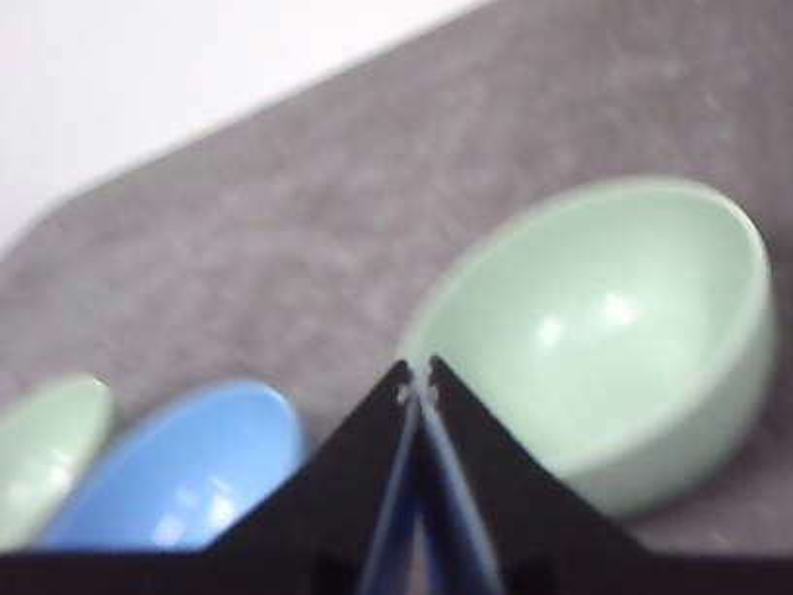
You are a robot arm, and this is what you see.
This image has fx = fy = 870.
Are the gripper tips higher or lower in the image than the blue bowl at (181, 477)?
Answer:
higher
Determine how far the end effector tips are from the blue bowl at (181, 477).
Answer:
roughly 0.307 m
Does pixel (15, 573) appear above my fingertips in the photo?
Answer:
no
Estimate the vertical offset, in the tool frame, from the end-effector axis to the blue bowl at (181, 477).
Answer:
down 0.187 m
